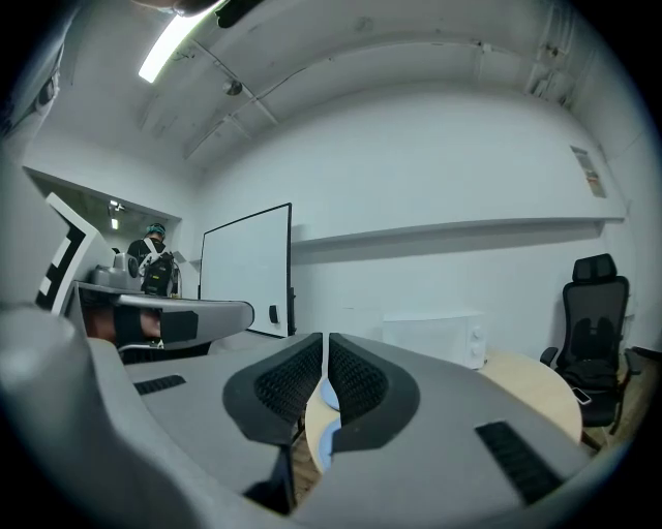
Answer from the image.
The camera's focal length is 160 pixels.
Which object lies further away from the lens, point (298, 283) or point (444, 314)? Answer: point (298, 283)
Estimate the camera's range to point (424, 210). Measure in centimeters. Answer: 83.3
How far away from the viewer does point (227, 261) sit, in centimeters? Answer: 118.6
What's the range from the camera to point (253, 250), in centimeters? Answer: 107.0
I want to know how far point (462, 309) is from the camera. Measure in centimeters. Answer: 79.9
